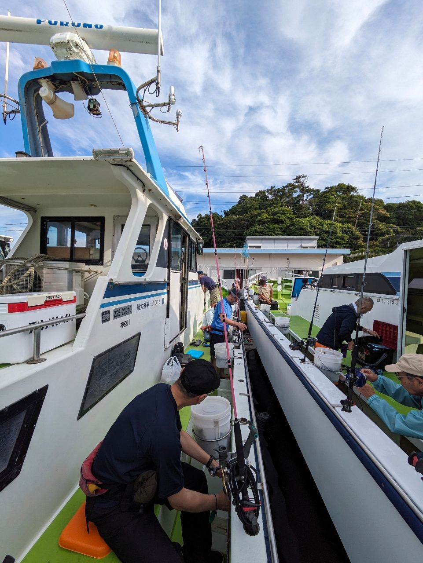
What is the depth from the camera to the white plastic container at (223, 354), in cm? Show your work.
Edge pixels: (224, 342), (224, 369)
True size parallel to the image plane ≈ 38.7 cm
Size in pixels = 369 - 342 = 27 px
Focal length ≈ 250 px
Distance from the camera = focal length × true size / size in pixels = 250 × 38.7 / 27 = 358.3 cm
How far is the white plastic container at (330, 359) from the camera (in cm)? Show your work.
Edge pixels: (314, 359), (342, 359)
True size parallel to the image plane ≈ 32.7 cm
Size in pixels = 342 - 314 = 28 px
Distance from the camera = focal length × true size / size in pixels = 250 × 32.7 / 28 = 292.0 cm
